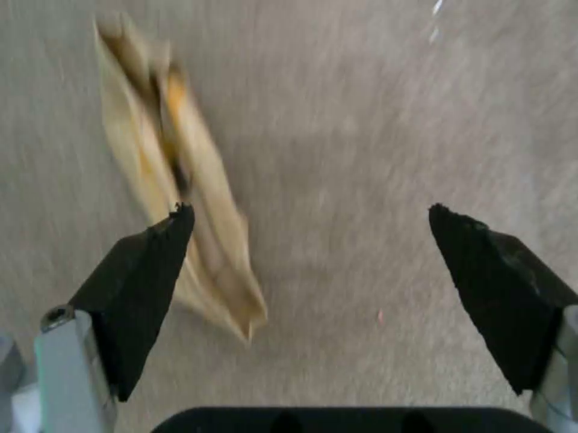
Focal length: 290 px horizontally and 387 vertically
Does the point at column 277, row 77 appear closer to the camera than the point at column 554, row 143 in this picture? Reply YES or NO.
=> YES
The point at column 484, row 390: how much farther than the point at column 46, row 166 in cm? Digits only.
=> 10.5
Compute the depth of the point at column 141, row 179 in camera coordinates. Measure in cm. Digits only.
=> 22.7
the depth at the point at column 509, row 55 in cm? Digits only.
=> 36.9
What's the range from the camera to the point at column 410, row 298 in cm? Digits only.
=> 31.3
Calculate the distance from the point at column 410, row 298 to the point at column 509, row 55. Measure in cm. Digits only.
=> 27.2
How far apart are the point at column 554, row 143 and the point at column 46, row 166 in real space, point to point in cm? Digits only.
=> 56.4
